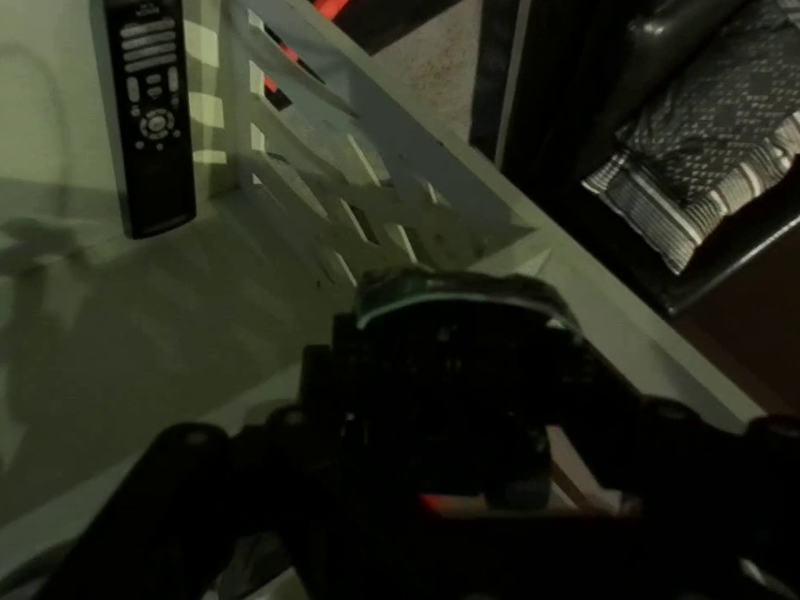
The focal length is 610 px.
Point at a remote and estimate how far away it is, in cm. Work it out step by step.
Location: (153, 125)
Edge pixels: (116, 120), (189, 114)
Apparent size = √((189 - 116)² + (120 - 114)²) = 73 px
Actual size ≈ 5.7 cm
Depth = focal length · actual size / apparent size = 610 · 5.7 / 73 = 47.6 cm
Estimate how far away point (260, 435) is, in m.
0.124
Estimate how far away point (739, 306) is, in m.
1.979
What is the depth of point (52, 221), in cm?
51.9
